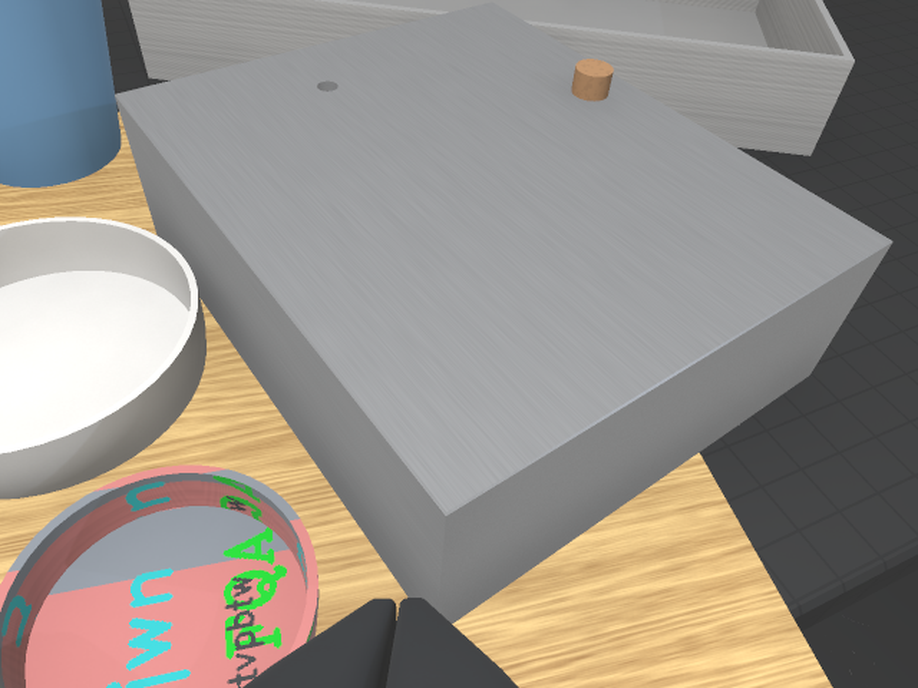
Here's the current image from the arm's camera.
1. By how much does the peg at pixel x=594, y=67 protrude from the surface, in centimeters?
1.0
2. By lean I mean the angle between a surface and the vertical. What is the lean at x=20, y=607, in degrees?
5
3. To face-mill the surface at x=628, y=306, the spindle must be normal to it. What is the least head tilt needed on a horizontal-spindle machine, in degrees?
90
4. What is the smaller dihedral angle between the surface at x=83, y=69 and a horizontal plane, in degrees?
82
